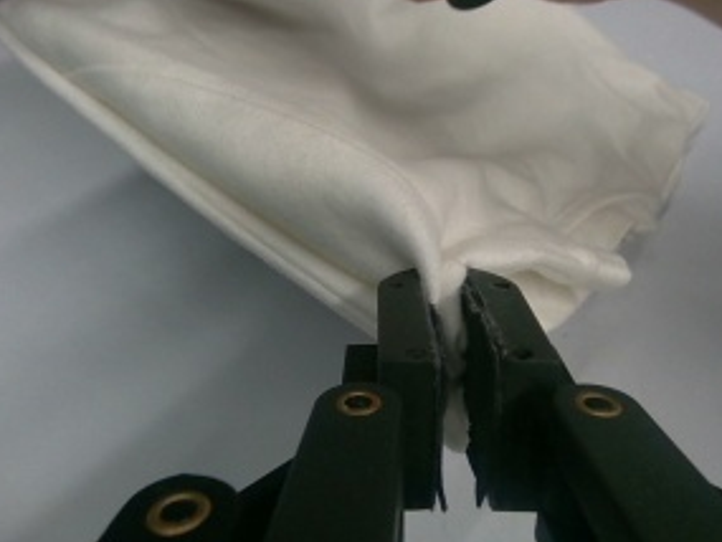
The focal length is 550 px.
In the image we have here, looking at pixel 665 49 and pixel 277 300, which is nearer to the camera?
pixel 277 300

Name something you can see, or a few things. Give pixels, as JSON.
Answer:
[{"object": "white cloth", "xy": [366, 143]}]

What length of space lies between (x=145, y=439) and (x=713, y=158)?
29.5cm

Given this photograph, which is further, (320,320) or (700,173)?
(700,173)

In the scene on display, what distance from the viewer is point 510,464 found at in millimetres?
76

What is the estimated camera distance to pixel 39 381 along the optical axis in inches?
6.40

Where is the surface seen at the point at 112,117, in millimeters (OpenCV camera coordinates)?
(-51, -32, 118)

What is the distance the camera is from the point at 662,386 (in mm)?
199

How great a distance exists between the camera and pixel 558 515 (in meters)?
0.07

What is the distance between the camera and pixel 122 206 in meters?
0.20

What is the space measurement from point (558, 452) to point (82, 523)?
0.13 m

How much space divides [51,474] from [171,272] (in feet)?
0.23

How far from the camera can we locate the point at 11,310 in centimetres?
17.2

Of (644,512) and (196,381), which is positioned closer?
(644,512)

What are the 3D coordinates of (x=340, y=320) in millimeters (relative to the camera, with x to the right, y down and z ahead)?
(-7, 17, 191)

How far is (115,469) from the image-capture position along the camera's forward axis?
6.04 inches

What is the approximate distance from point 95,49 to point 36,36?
14 mm

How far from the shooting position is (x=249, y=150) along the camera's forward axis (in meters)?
0.11
